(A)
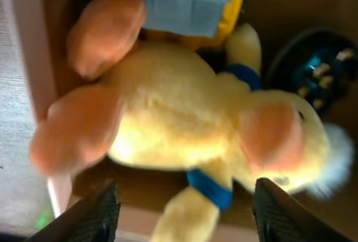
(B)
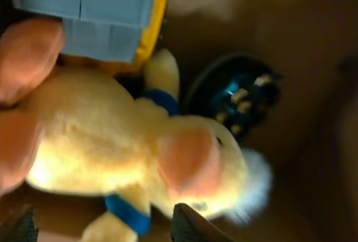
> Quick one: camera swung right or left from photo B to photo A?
left
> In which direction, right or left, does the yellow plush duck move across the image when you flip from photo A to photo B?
left
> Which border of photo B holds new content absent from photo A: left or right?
right
